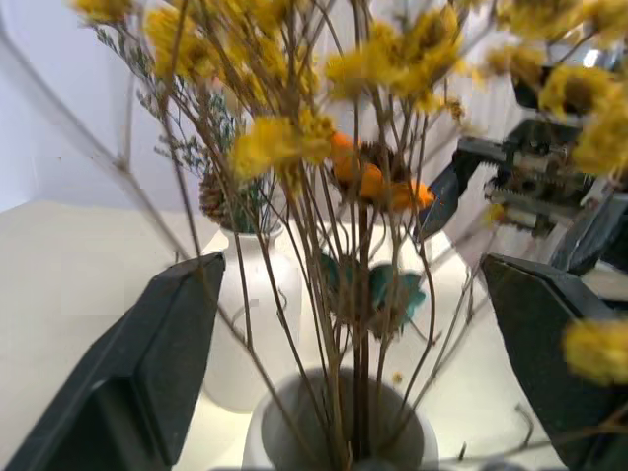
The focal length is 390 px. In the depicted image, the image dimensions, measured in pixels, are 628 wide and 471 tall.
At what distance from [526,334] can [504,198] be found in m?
0.167

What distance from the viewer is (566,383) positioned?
70mm

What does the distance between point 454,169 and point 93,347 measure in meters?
0.209

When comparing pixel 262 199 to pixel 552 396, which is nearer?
pixel 552 396

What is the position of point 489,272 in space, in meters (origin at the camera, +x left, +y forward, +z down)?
(-0.045, 0.099, 0.009)

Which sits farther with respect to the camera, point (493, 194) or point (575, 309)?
point (493, 194)

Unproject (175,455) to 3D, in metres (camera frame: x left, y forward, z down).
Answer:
(0.025, 0.069, 0.040)

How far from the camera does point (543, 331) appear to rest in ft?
0.250

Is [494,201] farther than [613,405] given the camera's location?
Yes

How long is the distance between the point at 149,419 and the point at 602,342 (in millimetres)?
74

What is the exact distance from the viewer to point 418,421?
137 mm

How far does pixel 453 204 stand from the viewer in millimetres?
221

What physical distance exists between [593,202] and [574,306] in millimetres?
149

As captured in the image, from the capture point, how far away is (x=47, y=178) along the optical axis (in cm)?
78.6

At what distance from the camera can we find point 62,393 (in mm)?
56

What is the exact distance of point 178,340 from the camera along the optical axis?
0.071 meters

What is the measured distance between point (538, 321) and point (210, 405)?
0.911 feet

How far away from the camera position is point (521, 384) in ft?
0.278

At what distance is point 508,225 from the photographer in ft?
0.776

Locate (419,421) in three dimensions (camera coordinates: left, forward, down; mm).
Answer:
(-37, 137, 66)
